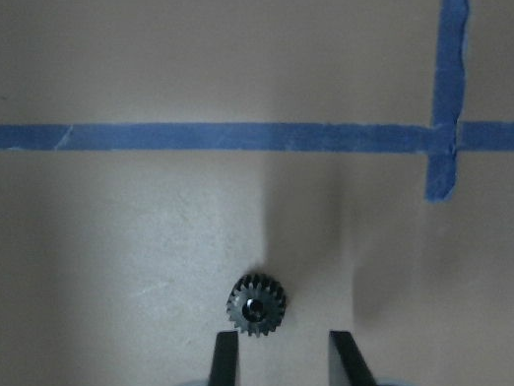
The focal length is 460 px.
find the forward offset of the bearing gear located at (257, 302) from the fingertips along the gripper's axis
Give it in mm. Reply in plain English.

Along the gripper's pointing direction, the bearing gear located at (257, 302) lies ahead of the fingertips by 12 millimetres.

